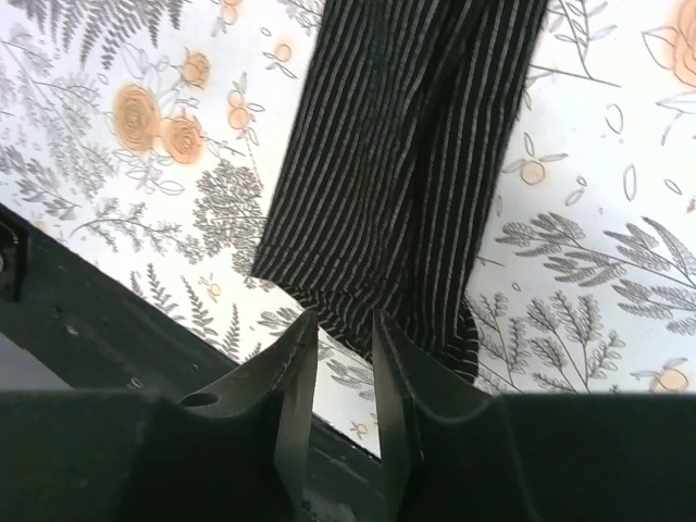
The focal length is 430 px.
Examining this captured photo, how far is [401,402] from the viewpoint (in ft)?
0.243

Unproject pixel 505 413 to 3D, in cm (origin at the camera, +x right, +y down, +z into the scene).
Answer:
(1.3, 1.2, 3.5)

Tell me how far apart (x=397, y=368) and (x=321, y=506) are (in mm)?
214

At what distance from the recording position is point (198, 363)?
284 mm

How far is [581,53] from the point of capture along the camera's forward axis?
15.8 cm

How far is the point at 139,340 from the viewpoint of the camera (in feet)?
1.002

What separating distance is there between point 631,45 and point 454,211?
3.38 inches

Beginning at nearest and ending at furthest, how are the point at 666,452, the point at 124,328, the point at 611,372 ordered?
1. the point at 666,452
2. the point at 611,372
3. the point at 124,328

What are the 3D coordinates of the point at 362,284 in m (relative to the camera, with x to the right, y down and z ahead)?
(0.007, 0.009, 0.211)

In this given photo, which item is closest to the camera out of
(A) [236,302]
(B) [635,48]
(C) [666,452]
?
(C) [666,452]

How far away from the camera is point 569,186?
6.67 inches

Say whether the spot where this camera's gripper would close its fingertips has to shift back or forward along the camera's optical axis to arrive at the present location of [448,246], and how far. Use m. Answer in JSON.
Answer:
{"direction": "forward", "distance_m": 0.041}

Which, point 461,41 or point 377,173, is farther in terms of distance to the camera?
point 377,173

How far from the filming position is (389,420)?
0.309 feet

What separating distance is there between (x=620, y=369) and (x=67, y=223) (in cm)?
35.6

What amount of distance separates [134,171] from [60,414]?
274mm

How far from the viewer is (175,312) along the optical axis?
11.10 inches

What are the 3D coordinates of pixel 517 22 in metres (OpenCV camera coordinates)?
(0.065, -0.094, 0.163)

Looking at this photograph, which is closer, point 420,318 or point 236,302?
point 420,318

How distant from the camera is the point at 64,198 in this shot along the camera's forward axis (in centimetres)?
30.8

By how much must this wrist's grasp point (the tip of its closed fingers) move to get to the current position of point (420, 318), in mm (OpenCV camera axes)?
(35, 5, 53)

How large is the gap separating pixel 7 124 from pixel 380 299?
1.052ft

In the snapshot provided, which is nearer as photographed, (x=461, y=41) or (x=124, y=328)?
(x=461, y=41)

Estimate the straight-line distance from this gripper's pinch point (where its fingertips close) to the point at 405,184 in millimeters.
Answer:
73

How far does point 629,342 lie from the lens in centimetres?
17.1

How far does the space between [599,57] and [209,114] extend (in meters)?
0.189

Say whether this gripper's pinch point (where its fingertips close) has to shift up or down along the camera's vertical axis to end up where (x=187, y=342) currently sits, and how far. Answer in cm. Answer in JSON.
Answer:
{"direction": "down", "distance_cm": 3.2}
